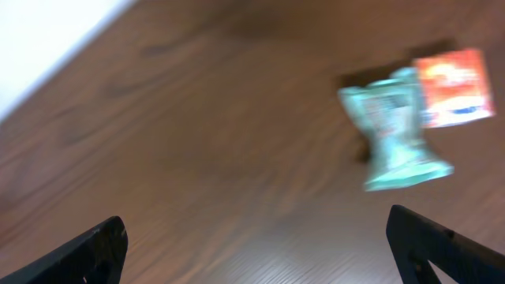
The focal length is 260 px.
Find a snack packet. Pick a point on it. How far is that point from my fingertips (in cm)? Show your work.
Where the fingertips would meet: at (249, 234), depth ≈ 9.5 cm
Snack packet: at (383, 105), depth ≈ 27.1 cm
Ahead = object depth - fingertip depth = 27.1 - 9.5 = 17.6 cm
Right of the fingertips ≈ 14.2 cm
Down from the fingertips ≈ -7.3 cm
Straight-line distance = √(ahead² + right² + down²) = √(17.6² + 14.2² + (-7.3)²) = 23.8 cm
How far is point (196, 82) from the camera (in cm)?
33.3
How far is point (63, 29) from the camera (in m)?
0.305
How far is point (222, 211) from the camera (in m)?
0.326
